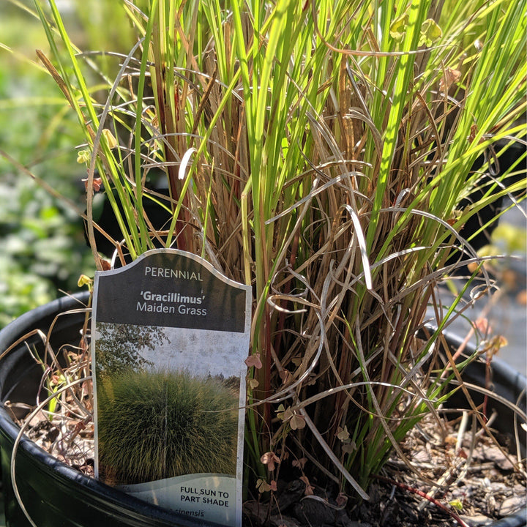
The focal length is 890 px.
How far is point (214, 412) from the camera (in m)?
0.423
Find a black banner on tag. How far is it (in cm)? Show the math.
Pixel: (171, 295)
Edge pixels: (98, 288), (244, 301)
Apparent size = sqrt((244 - 98)^2 + (301 - 288)^2) = 147 px
Real size ≈ 6.9 cm
Distance from the camera = focal length * real size / apparent size = 890 * 6.9 / 147 = 41.8 cm
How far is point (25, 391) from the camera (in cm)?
55.9
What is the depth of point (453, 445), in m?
0.567
